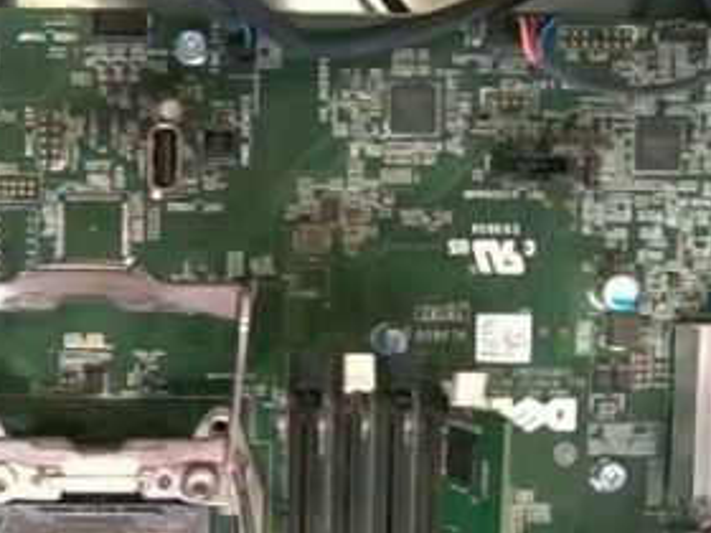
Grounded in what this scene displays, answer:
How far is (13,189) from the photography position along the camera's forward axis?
22.5cm

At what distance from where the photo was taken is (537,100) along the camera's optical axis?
9.80 inches

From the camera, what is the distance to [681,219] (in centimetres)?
25.5

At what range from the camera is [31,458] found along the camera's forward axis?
8.47 inches

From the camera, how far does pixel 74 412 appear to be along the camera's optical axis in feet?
0.745

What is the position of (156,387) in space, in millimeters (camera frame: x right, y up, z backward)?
(-46, -28, -231)

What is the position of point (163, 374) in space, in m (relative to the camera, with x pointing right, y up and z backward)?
(-0.045, -0.025, -0.231)

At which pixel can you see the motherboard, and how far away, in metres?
[392,232], 0.242 metres

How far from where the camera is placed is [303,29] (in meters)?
0.222

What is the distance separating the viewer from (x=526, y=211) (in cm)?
24.8

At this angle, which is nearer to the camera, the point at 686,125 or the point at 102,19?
the point at 102,19

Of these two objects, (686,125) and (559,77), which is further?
(686,125)

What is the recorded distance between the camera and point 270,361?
0.774 ft

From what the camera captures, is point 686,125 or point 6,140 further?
point 686,125

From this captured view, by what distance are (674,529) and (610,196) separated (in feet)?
0.267

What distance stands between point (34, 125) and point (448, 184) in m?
0.097

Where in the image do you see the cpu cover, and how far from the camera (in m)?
[90,295], 0.228 m

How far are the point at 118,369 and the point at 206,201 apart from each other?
0.044 m

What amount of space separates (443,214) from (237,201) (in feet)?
0.158
